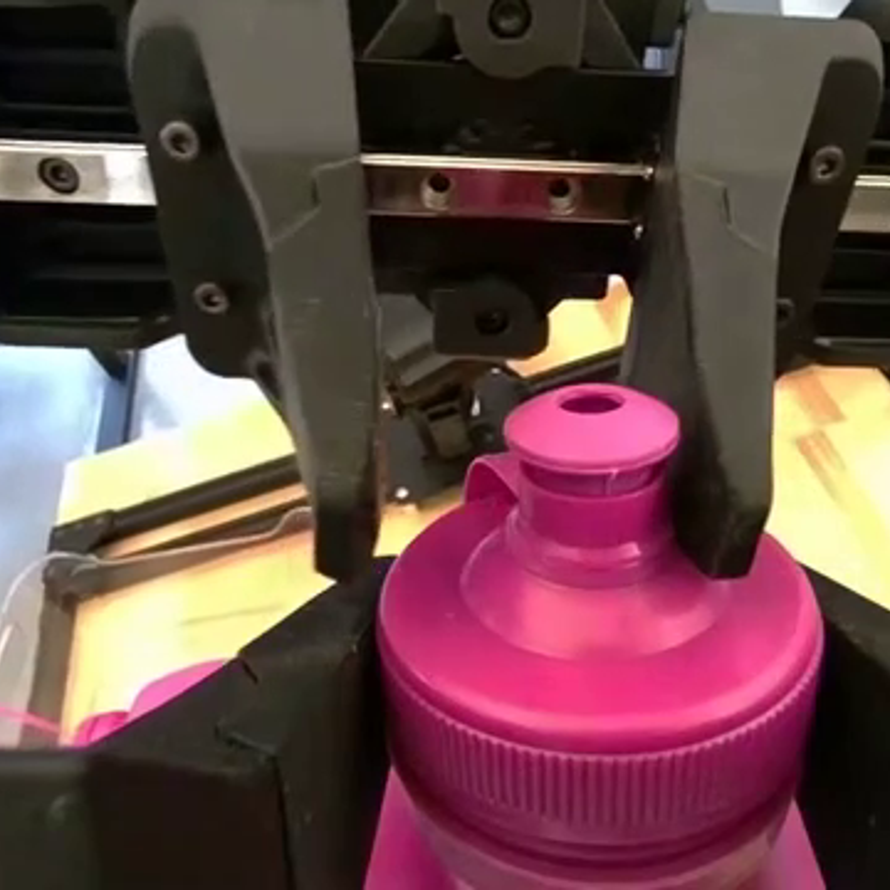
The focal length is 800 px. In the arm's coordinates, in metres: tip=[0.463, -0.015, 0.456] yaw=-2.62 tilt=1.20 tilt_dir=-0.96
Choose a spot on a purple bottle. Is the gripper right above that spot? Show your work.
Purple bottle: at (604, 676)
Spot straight below the gripper: (560, 590)
Offset right in the picture ≈ 0.006 m
Offset up in the picture ≈ -0.020 m
Picture right, in the arm's axes = (cos(yaw), sin(yaw)) = (cos(-2.62), sin(-2.62)) = (-0.867, -0.498)
Picture up, in the arm's axes = (-sin(yaw), cos(yaw)) = (0.498, -0.867)
Move = offset right × picture right + offset up × picture up = 0.006 × (-0.867, -0.498) + (-0.020) × (0.498, -0.867) = (-0.015, 0.014) m
Goal = tip + move = (0.463, -0.015) + (-0.015, 0.014) = (0.448, -0.001) m
Length of the move = √((-0.015)² + 0.014²) = 0.021 m
Lined up (within 0.02 m)? 0.021 ≥ 0.02, so no
